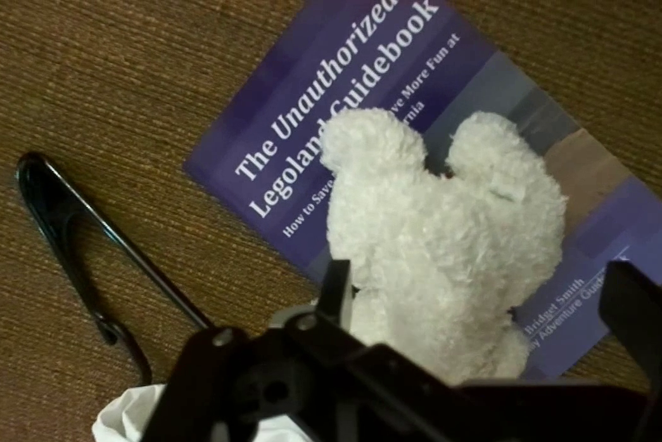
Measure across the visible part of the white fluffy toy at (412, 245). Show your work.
Actual size: about 10.4 cm
Endpoints: (328, 243), (562, 251)
Size in the image = sqrt((562 - 328)^2 + (251 - 243)^2) = 234 px
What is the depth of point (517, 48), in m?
0.236
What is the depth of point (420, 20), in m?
0.232
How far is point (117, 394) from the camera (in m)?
0.291
